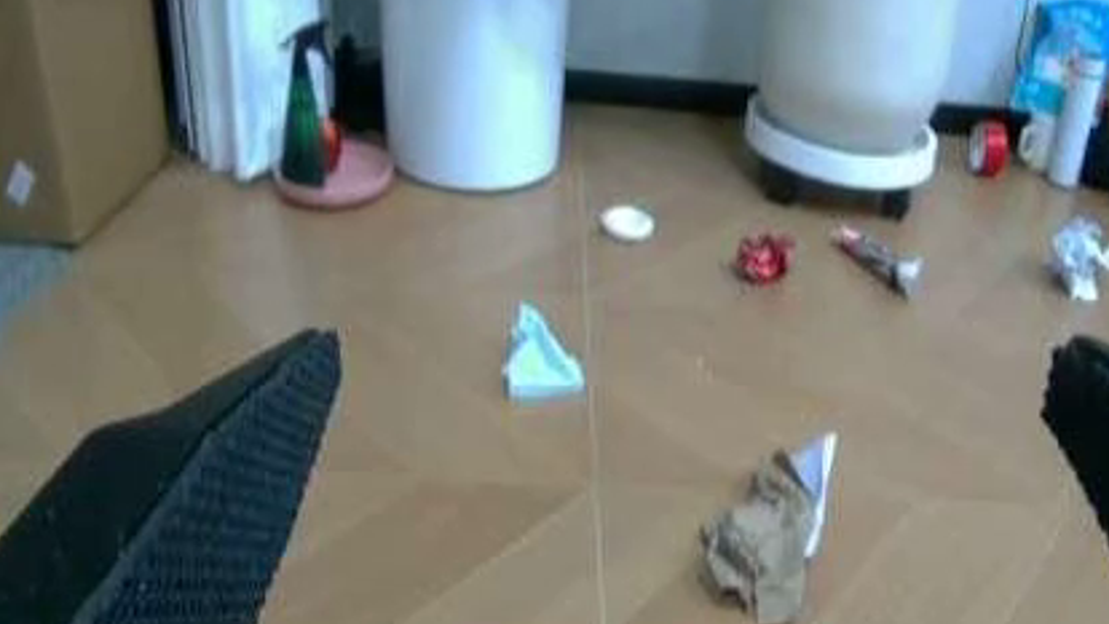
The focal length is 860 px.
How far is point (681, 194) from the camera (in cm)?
171.8
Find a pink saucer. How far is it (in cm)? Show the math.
Pixel: (357, 180)
Endpoints: (287, 200), (388, 158)
Size in pixels = √((388 - 287)² + (200 - 158)²) = 109 px
Actual size ≈ 20.8 cm
Distance from the camera = focal length × actual size / size in pixels = 860 × 20.8 / 109 = 164.1 cm
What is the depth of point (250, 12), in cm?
149.6
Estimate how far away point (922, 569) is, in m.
0.96
